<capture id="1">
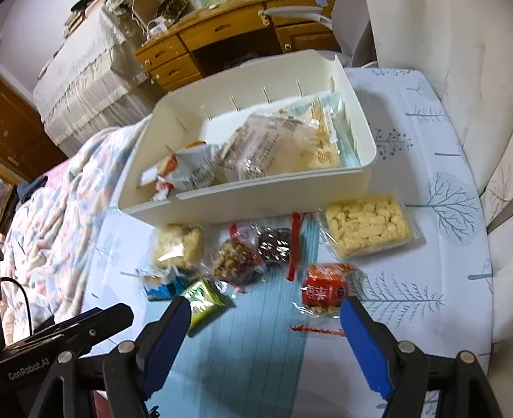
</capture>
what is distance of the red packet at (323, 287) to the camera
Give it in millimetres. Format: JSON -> {"result_mm": 193}
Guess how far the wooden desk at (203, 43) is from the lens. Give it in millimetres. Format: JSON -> {"result_mm": 1003}
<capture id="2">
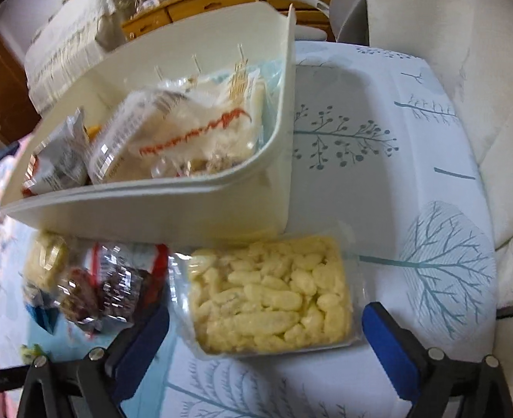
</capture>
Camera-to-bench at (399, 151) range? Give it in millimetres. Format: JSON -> {"result_mm": 160}
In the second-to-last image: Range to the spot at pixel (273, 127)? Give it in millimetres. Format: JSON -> {"result_mm": 252}
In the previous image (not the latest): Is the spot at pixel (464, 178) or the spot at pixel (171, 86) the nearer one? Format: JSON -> {"result": "spot at pixel (464, 178)"}
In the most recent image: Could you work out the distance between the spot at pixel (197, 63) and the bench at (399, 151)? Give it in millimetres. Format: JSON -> {"result_mm": 248}
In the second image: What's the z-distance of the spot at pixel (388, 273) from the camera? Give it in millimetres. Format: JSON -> {"result_mm": 122}
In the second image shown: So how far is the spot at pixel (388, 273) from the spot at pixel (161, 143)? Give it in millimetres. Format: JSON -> {"result_mm": 164}
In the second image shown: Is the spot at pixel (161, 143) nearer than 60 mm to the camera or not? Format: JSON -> {"result": false}
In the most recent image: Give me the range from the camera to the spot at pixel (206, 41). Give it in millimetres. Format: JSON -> {"result_mm": 222}
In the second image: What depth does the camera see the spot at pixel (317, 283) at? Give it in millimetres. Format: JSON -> {"result_mm": 102}
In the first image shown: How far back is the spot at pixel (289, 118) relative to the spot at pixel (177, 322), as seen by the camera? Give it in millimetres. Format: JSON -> {"result_mm": 158}
